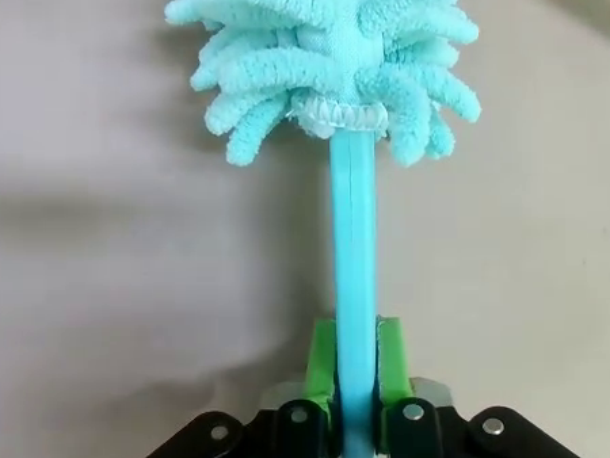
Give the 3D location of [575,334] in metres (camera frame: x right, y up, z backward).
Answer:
(0.135, -0.053, -0.217)

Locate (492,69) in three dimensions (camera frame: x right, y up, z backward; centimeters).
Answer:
(7.8, 6.8, -19.0)

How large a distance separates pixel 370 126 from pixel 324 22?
0.025 metres

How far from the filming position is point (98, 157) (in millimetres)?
120

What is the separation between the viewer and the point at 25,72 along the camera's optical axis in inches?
4.34

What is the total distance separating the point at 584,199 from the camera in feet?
0.726

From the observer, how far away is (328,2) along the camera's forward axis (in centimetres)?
9.9

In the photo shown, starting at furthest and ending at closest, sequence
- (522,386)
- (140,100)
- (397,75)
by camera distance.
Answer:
(522,386) → (140,100) → (397,75)

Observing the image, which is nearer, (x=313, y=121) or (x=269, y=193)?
(x=313, y=121)

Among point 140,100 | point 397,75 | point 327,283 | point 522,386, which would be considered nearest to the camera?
point 397,75

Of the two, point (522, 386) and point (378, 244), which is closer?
point (378, 244)

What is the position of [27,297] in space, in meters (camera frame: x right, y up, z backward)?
(-0.071, -0.017, -0.111)

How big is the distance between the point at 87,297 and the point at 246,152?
56 mm

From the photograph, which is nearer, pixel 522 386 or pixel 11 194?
pixel 11 194

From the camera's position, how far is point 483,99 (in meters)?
0.186

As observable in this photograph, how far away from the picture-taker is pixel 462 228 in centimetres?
18.1

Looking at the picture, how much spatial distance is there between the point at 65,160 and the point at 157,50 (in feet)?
0.129

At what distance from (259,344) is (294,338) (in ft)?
0.037

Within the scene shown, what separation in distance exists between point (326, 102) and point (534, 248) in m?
0.141

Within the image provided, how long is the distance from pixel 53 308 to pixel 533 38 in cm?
22.5

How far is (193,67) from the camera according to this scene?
13.2cm

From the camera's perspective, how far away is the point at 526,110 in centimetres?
20.1

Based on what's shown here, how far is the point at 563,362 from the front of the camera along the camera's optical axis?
8.36 inches
